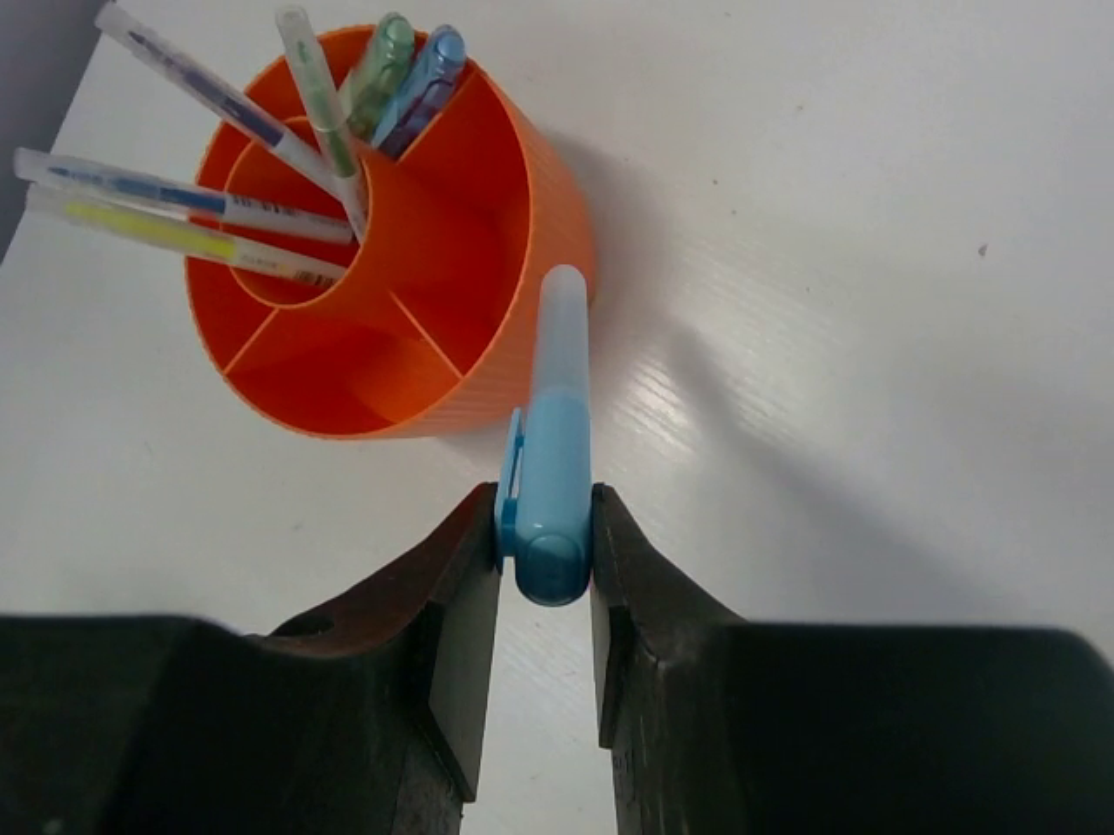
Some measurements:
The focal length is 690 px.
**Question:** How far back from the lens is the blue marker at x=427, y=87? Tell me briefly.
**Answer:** The estimated depth of the blue marker at x=427, y=87 from the camera is 22.6 cm.

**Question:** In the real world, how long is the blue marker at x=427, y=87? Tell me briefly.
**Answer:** End to end, the blue marker at x=427, y=87 spans about 4.7 cm.

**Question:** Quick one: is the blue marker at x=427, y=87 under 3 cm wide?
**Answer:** yes

